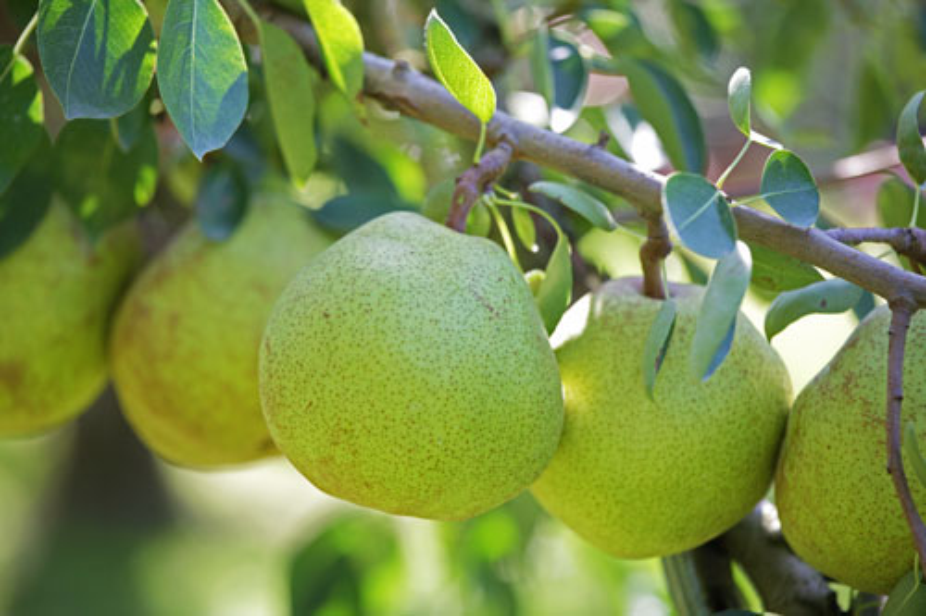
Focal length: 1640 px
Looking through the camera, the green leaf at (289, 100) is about 49.4 cm away.
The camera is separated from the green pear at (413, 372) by 41.4 cm.
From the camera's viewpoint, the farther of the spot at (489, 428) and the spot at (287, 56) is the spot at (287, 56).
